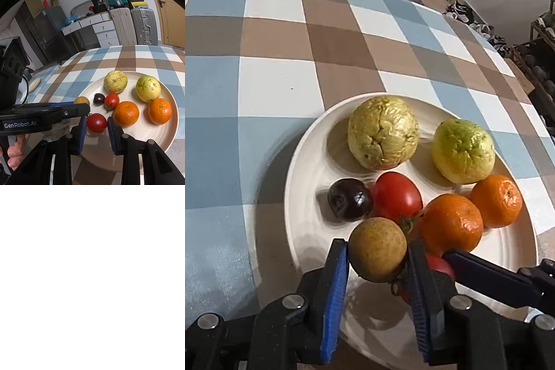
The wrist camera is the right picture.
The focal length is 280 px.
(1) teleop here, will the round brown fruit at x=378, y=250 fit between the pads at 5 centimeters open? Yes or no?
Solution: Yes
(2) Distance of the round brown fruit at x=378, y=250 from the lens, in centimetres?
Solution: 10.6
